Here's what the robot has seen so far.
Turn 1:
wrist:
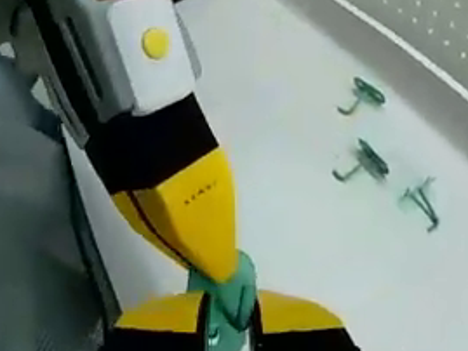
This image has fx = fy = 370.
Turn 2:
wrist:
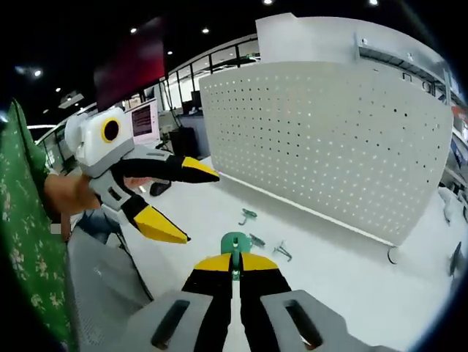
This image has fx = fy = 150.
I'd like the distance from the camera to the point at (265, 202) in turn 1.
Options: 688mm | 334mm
334mm
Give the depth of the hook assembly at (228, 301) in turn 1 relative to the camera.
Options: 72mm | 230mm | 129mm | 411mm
129mm
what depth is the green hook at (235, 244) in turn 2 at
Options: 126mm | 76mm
126mm
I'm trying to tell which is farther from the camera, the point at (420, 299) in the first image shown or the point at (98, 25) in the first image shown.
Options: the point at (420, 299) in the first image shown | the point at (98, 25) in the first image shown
the point at (420, 299) in the first image shown
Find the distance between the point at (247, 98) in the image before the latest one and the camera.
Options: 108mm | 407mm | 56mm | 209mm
407mm
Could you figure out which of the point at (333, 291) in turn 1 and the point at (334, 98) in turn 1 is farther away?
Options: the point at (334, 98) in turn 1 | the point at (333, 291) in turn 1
the point at (334, 98) in turn 1
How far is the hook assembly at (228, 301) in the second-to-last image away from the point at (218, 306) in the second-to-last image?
5mm
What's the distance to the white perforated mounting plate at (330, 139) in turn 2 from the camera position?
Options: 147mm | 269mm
269mm
